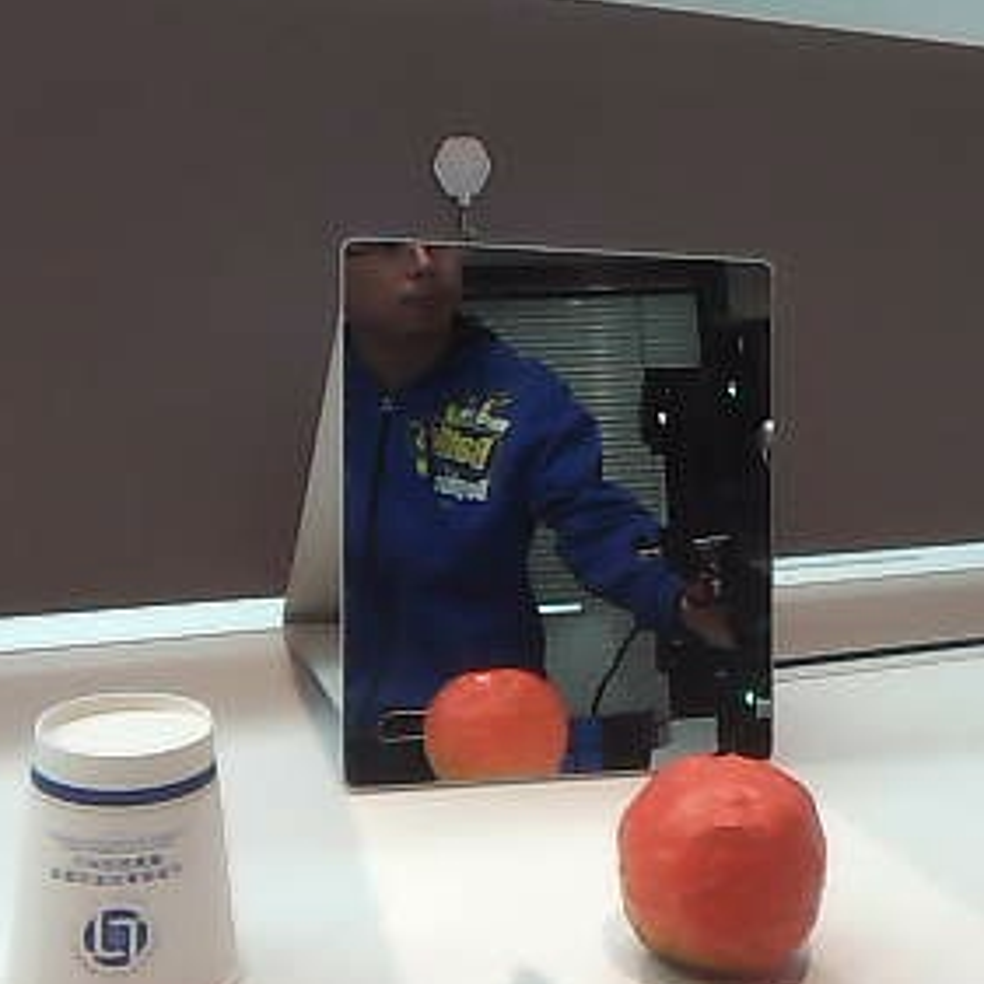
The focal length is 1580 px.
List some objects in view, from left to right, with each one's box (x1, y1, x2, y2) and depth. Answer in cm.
rectangular mirror: [308, 238, 770, 784], 69.5 cm
red round fruit: [424, 669, 571, 781], 68.2 cm
red round fruit: [620, 756, 826, 977], 51.4 cm

